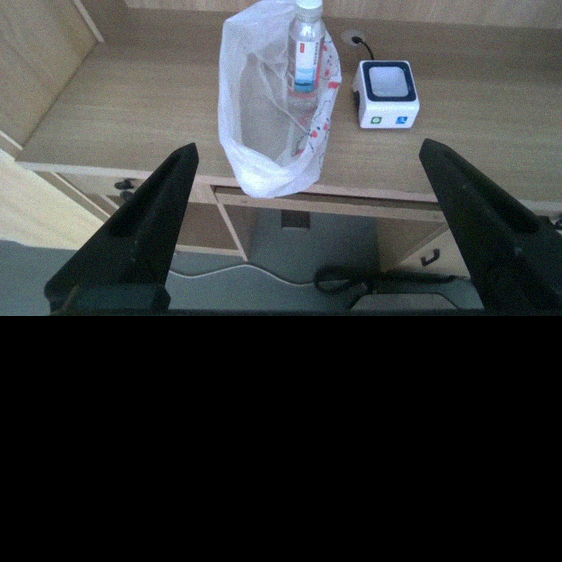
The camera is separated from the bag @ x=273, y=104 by 21.3 in.
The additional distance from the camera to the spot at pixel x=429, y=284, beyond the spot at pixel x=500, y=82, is 17.3 in.
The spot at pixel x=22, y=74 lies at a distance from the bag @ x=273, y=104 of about 17.1 in.
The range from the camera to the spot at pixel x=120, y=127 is 20.4 in.
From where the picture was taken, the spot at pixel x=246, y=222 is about 38.1 in away.
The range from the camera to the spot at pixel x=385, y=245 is 39.7 in.
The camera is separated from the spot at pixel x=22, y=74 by 19.3 in.
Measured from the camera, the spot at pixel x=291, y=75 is 19.2 in away.
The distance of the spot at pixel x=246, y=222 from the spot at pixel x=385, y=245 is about 19.4 in.
